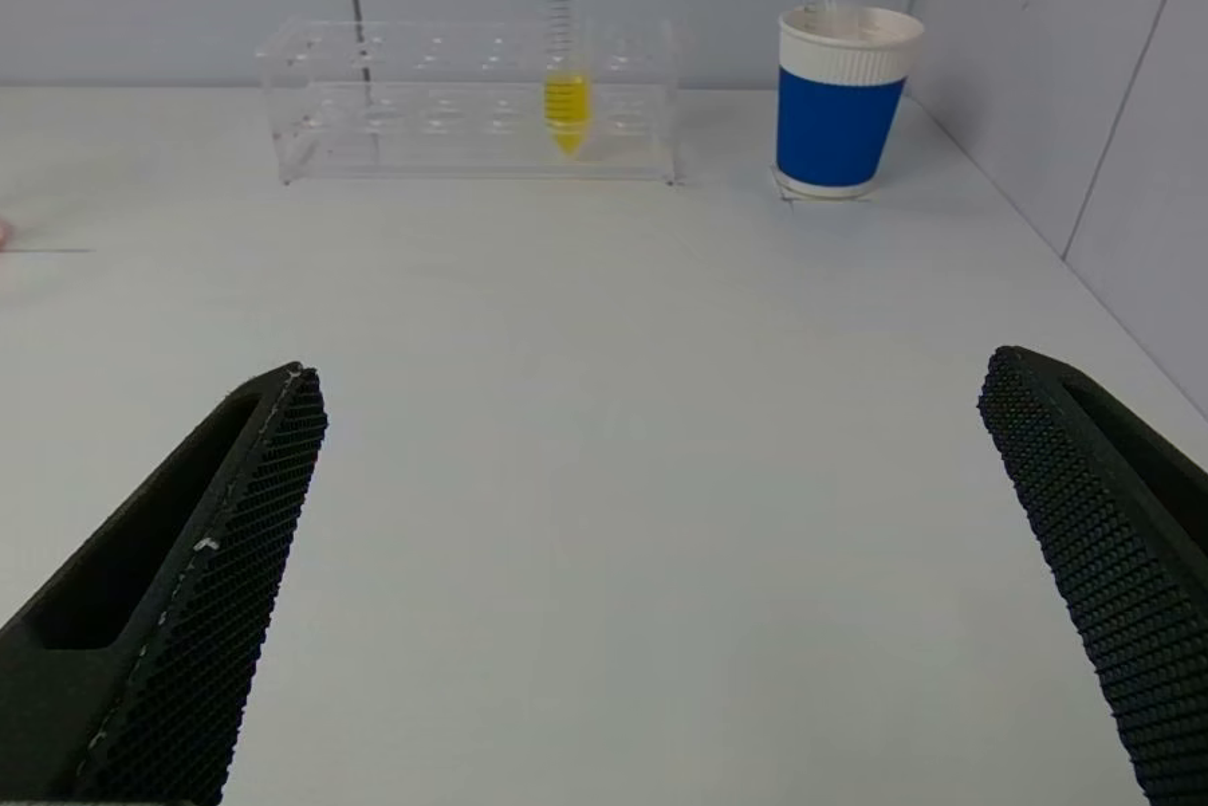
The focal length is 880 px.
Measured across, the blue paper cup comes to 6.2 centimeters.
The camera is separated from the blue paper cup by 44.2 centimeters.
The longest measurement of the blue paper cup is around 10.9 centimeters.
